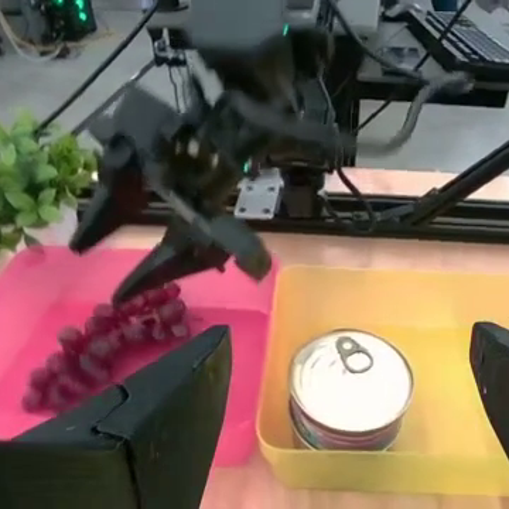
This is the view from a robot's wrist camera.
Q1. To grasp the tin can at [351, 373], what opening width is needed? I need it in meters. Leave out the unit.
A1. 0.082

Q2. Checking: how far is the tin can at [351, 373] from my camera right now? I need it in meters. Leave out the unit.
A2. 0.324

